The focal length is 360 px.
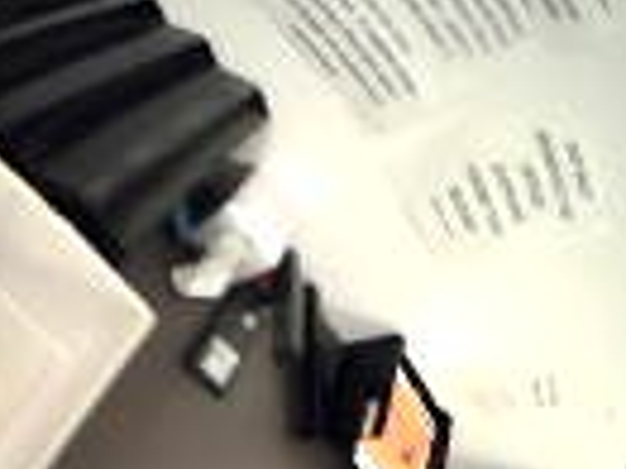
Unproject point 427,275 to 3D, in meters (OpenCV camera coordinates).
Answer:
(0.194, 0.060, 0.615)

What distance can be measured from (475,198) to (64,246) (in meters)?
0.494

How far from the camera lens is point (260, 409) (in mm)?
539

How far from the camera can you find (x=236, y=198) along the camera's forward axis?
1.720ft

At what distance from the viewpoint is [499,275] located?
562 millimetres

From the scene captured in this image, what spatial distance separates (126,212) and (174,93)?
177 mm

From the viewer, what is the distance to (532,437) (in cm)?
75.6

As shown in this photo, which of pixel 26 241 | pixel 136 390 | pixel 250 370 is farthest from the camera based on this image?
pixel 250 370

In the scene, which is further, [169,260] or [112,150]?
[169,260]

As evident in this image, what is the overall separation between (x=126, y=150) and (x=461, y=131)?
0.383m

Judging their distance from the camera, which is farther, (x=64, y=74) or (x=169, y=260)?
(x=169, y=260)

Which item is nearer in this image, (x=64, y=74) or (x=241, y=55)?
(x=64, y=74)

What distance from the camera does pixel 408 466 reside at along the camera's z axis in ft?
2.206

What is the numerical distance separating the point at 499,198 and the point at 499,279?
5.71 inches

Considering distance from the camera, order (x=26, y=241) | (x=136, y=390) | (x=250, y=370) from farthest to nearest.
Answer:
1. (x=250, y=370)
2. (x=136, y=390)
3. (x=26, y=241)

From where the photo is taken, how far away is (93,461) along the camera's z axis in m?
0.306

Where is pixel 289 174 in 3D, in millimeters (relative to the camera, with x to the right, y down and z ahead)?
(-35, -95, 587)

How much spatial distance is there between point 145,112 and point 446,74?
333 mm

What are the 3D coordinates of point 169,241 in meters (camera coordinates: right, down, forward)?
(-0.214, 0.004, 0.525)

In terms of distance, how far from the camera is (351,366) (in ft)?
2.333

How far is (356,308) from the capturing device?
0.722 m

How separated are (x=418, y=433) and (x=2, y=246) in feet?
2.776

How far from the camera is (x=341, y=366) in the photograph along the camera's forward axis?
72.9cm
